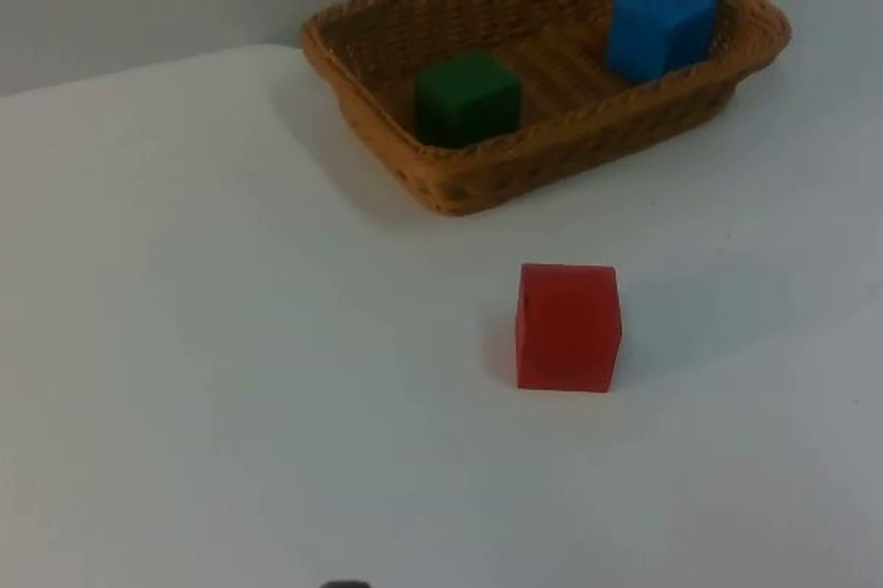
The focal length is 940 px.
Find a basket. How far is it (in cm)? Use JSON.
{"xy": [547, 160], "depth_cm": 59.0}
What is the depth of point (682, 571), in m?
0.439
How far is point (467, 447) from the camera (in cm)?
48.5
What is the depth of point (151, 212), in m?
0.606
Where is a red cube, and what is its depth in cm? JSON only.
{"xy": [565, 329], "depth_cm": 47.3}
